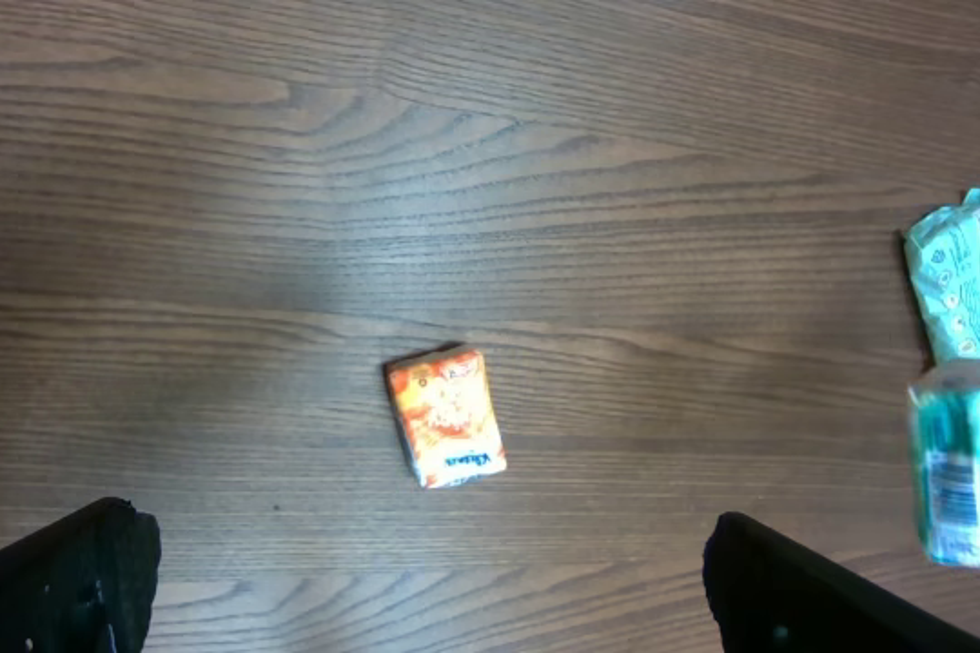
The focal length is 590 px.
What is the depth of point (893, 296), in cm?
43.7
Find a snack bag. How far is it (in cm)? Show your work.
Location: (438, 381)
Endpoints: (431, 353), (462, 482)
Span in pixels = √((462 − 431)² + (482 − 353)²) = 133 px
Actual span ≈ 7.8 cm
Distance from the camera = focal length × actual span / span in pixels = 590 × 7.8 / 133 = 34.6 cm
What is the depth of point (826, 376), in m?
0.433
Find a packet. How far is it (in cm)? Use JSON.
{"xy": [959, 392], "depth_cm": 24.1}
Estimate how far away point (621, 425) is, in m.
0.394
